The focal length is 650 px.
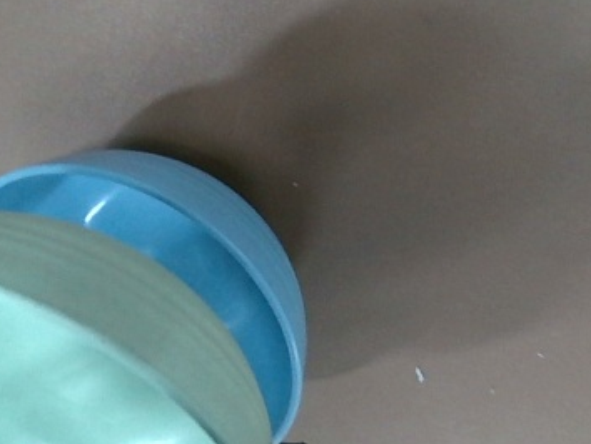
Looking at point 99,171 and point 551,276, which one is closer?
point 99,171

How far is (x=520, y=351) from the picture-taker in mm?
249

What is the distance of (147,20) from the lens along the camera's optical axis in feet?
0.755

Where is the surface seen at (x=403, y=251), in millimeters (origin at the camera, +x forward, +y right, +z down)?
(244, 41, 11)

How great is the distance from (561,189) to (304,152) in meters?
0.090

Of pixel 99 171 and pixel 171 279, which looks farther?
pixel 99 171

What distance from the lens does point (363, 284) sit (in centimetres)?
25.6

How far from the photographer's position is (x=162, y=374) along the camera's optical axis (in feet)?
0.364

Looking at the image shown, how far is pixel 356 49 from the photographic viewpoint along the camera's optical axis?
212 millimetres

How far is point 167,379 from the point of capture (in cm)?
11.1

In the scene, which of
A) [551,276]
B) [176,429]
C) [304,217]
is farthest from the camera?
[304,217]

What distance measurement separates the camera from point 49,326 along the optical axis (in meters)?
0.184

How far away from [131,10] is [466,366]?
18.7cm

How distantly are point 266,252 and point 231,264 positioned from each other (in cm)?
4.4

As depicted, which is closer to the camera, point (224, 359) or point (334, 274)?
point (224, 359)

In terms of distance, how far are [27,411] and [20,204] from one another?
78mm

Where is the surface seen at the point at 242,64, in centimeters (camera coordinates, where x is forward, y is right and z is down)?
(22.7, -1.8, -5.5)

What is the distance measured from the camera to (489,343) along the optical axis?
0.251 meters

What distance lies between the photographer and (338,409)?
0.965 feet

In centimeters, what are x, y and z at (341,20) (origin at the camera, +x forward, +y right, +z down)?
(21.0, 1.5, -6.5)

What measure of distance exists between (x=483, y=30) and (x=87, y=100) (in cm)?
15.0

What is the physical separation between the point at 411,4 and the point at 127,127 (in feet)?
0.389

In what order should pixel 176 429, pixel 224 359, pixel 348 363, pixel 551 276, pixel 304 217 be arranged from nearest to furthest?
pixel 224 359, pixel 176 429, pixel 551 276, pixel 304 217, pixel 348 363
